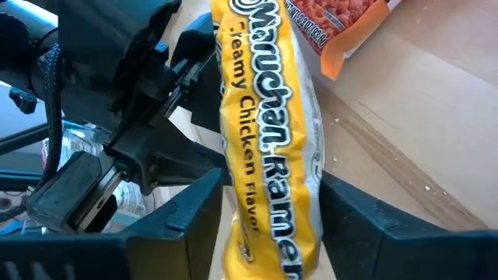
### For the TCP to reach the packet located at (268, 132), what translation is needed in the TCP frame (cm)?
0.3 cm to the left, 2.9 cm up, 1.7 cm back

